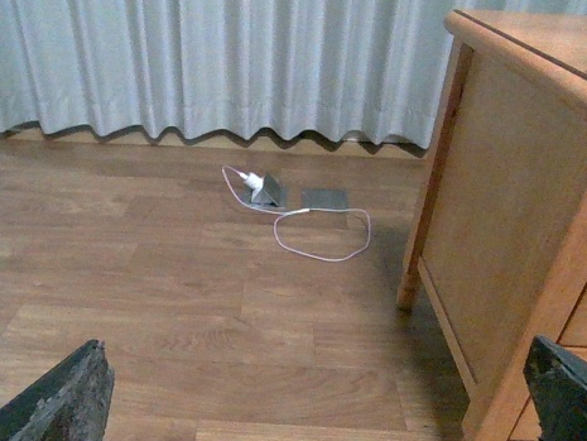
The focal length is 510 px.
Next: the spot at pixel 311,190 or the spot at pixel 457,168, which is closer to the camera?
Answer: That would be the spot at pixel 457,168.
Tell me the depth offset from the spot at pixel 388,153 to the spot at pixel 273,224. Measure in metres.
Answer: Just about -0.47 m.
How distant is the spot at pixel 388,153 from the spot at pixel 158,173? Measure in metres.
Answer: That's roughly 0.76 m.
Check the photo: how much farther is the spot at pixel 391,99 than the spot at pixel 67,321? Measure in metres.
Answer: 0.76 m farther.
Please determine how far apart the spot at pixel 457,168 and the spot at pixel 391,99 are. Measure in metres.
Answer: 0.97 m or so.
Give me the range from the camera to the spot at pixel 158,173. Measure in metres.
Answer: Around 1.48 m.
